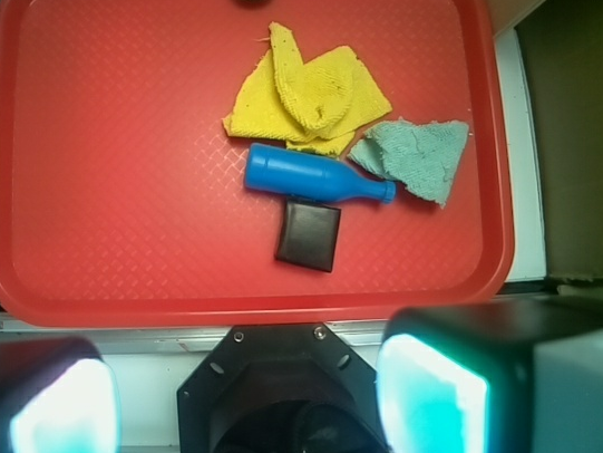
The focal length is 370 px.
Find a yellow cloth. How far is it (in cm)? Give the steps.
Pixel: (311, 106)
Opposite edges: (248, 77), (373, 119)
Apparent size = sqrt((373 - 248)^2 + (119 - 77)^2) = 132 px
Physical size: about 10.6 cm
Depth = focal length * physical size / apparent size = 370 * 10.6 / 132 = 29.7 cm
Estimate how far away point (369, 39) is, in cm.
30.0
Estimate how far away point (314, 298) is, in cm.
28.2
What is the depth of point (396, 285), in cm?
28.7
